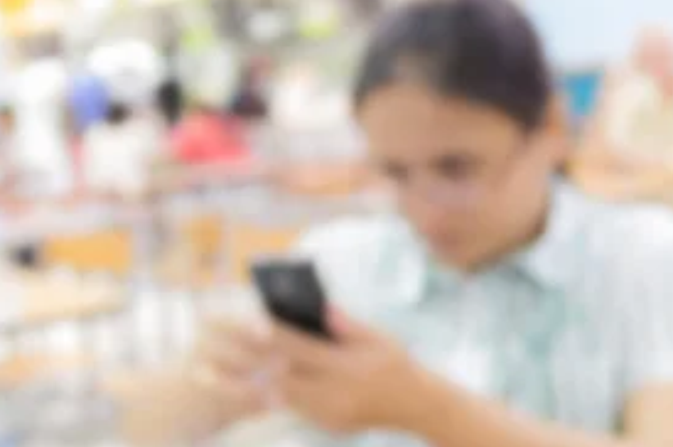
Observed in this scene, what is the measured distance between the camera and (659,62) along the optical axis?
190 inches

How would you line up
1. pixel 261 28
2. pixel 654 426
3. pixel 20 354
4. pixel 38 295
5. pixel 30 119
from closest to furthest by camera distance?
pixel 654 426, pixel 38 295, pixel 20 354, pixel 30 119, pixel 261 28

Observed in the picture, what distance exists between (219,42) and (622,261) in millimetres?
12372

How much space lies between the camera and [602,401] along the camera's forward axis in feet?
3.63

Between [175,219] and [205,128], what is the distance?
242 centimetres

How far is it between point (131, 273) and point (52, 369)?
0.64 m

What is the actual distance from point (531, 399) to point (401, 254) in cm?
21

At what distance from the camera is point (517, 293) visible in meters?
1.15

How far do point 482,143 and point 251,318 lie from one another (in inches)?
11.3

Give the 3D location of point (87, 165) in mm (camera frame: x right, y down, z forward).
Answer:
(-1943, -450, 8286)

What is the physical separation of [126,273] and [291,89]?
6.84 meters

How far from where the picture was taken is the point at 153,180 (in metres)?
7.42

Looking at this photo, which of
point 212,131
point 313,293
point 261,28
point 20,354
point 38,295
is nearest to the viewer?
point 313,293

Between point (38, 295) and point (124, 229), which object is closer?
point (38, 295)

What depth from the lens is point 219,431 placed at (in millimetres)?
1158

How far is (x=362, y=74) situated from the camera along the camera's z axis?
113 centimetres

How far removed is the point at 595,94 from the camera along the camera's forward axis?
5838mm

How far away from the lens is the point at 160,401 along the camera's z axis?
1.13 m

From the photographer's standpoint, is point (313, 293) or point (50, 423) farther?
point (50, 423)

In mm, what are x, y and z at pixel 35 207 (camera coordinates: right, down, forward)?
(-1715, -91, 6032)

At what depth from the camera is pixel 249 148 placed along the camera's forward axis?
31.6 ft

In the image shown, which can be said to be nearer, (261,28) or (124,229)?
(124,229)

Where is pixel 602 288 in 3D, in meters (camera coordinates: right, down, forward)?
(0.27, 0.07, 1.13)
